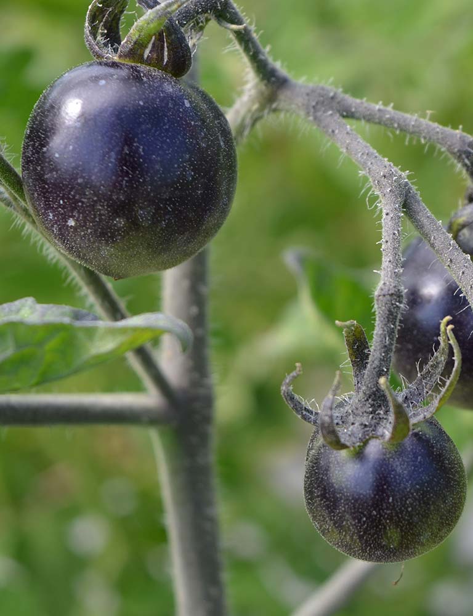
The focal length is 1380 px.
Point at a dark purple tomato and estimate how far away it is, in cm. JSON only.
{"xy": [129, 167], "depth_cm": 17.4}
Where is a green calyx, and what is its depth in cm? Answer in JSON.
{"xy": [379, 399], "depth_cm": 17.4}
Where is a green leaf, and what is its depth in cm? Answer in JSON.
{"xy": [332, 287], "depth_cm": 27.8}
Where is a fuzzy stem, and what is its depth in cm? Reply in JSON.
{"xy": [391, 239], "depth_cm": 17.5}
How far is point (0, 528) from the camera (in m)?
0.359
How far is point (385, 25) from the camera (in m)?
0.326
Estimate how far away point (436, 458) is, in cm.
17.4
